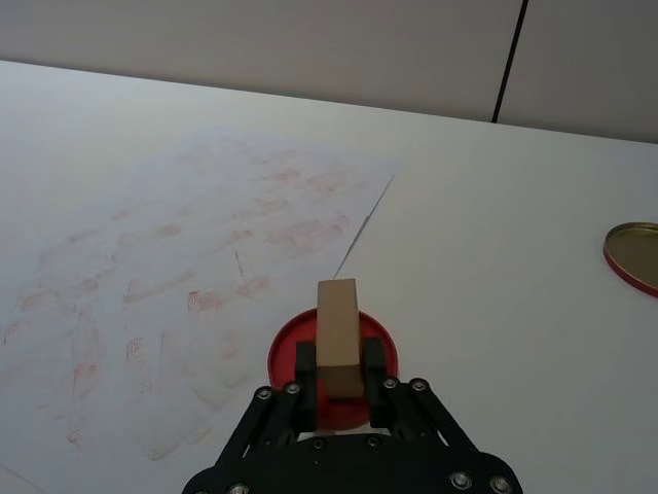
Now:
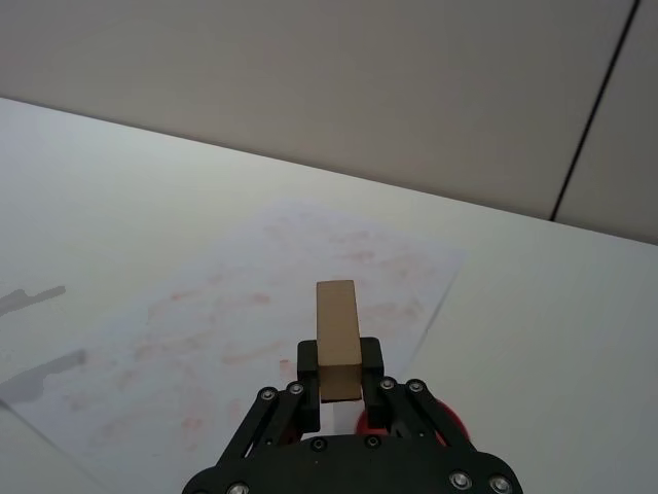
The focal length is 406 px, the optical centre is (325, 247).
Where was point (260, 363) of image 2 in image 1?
[167, 298]
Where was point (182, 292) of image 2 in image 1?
[80, 233]
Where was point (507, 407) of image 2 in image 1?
[438, 313]
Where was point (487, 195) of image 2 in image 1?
[424, 100]
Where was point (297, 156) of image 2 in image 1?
[217, 80]
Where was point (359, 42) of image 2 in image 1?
out of view
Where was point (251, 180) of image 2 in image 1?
[164, 109]
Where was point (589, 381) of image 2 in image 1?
[525, 278]
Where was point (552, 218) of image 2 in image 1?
[494, 119]
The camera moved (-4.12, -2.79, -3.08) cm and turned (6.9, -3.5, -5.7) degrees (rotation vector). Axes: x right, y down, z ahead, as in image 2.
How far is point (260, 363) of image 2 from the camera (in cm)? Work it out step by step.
Match in image 1: (167, 298)
Lens distortion: small
Without the rotation = (167, 298) rotated by (-6.9, 3.5, 5.7) degrees = (185, 332)
Shift in x = 185 - 260 = -75 px
Pixels from centre = 185 - 325 = -140 px
Depth = (focal length * move right - pixels from centre * move ahead) / shift = (406 * (-4.12) - (-140) * (-3.08)) / (-75) = (-1672.72 - 431.2) / (-75) = -2103.92 / (-75) = 28.1 cm
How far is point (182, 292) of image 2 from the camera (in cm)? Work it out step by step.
Match in image 1: (80, 233)
Lens distortion: small
Without the rotation = (80, 233) rotated by (-6.9, 3.5, 5.7) degrees = (113, 259)
Shift in x = 113 - 182 = -69 px
Pixels from centre = 113 - 325 = -212 px
Depth = (focal length * move right - pixels from centre * move ahead) / shift = (406 * (-4.12) - (-212) * (-3.08)) / (-69) = (-1672.72 - 652.96) / (-69) = -2325.68 / (-69) = 33.7 cm
